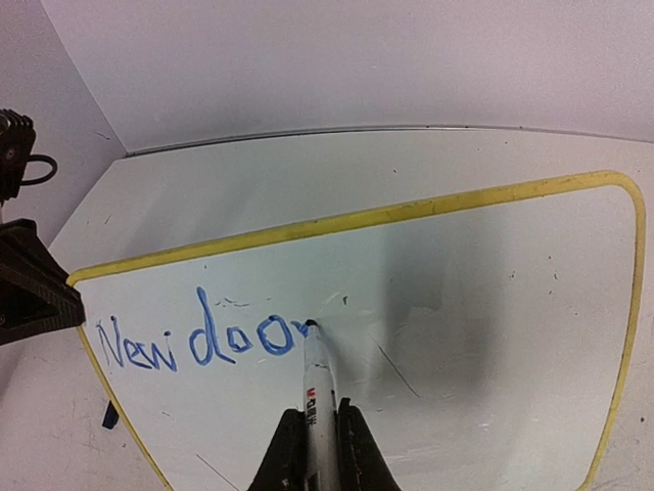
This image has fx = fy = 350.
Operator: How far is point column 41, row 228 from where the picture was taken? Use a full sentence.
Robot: The z-distance from the camera to point column 41, row 228 is 58.1 centimeters.
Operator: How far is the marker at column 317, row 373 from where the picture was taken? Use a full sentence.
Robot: The z-distance from the camera to the marker at column 317, row 373 is 11.0 centimeters.
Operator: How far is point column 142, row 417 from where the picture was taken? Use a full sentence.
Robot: The z-distance from the camera to point column 142, row 417 is 18.3 centimeters.
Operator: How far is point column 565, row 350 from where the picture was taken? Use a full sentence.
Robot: The z-distance from the camera to point column 565, row 350 is 12.9 centimeters.
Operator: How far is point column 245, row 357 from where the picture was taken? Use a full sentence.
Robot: The z-distance from the camera to point column 245, row 357 is 15.4 centimeters.
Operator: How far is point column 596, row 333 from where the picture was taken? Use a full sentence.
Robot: The z-distance from the camera to point column 596, row 333 is 12.4 centimeters.
